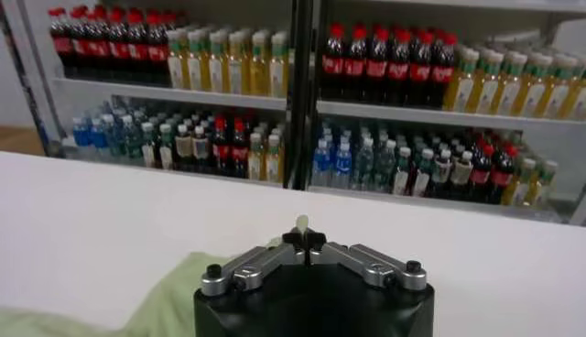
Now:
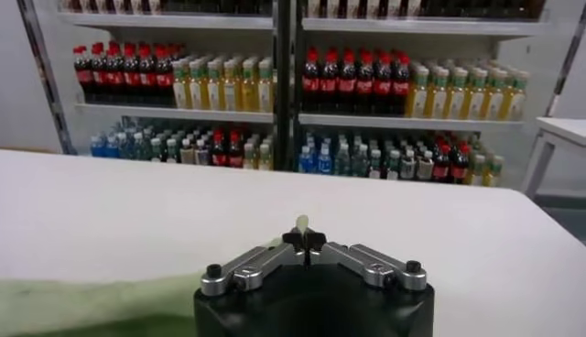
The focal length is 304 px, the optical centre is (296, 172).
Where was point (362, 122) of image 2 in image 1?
[391, 114]
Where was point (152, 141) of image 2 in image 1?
[143, 126]
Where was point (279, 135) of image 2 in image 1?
[293, 125]
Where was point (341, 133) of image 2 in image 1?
[363, 125]
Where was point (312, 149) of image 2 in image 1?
[330, 143]
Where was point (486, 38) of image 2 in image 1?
[545, 17]
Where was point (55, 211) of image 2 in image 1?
out of view
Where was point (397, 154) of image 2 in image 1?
[430, 154]
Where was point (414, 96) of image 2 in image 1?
[458, 85]
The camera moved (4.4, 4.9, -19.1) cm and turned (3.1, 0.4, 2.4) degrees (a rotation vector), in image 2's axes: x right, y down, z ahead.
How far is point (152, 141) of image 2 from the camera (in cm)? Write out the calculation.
Same point in image 1: (143, 126)
Lens distortion: small
Corrected for the turn = (143, 126) rotated by (-3.1, -0.4, -2.4) degrees = (140, 149)
Parallax in x = 140 - 152 = -12 px
Pixels from centre = 140 - 296 = -156 px
Depth = (focal length * move right - pixels from centre * move ahead) / parallax = (304 * 4.4 - (-156) * (-19.1)) / (-12) = (1337.6 - 2979.6) / (-12) = -1642 / (-12) = 136.8 cm
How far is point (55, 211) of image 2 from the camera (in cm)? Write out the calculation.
Same point in image 1: out of view, so can't triangulate
Depth by eye ≈ 44.3 cm
